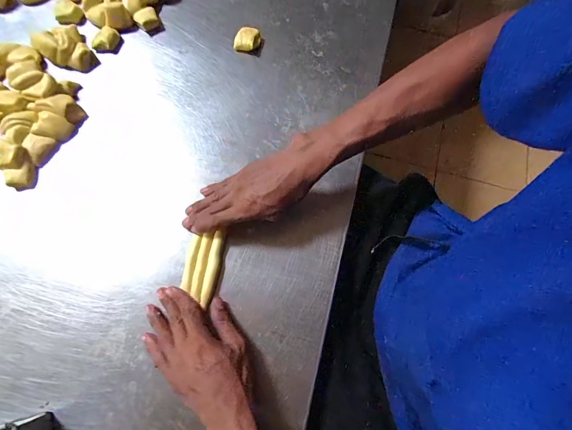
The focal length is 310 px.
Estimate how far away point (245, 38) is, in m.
0.52
